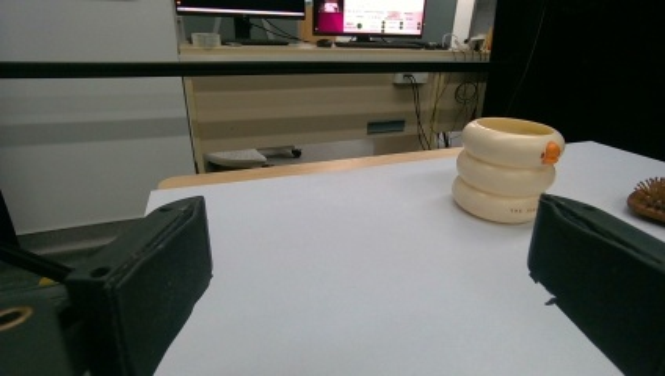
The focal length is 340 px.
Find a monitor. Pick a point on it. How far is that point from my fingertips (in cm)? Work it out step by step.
Where the fingertips would meet: pixel (362, 210), depth ≈ 11.4 cm
Monitor: pixel (361, 19), depth ≈ 175.6 cm
Forward = object depth − fingertip depth = 175.6 − 11.4 = 164.2 cm
Right of the fingertips ≈ 13.7 cm
Down from the fingertips ≈ -88.0 cm
Straight-line distance = √(forward² + right² + down²) = √(164.2² + 13.7² + (-88.0)²) = 186.8 cm
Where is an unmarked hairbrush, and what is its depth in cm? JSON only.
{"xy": [646, 196], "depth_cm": 37.2}
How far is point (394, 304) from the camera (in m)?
0.26
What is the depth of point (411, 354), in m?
0.22
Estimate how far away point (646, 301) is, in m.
0.06
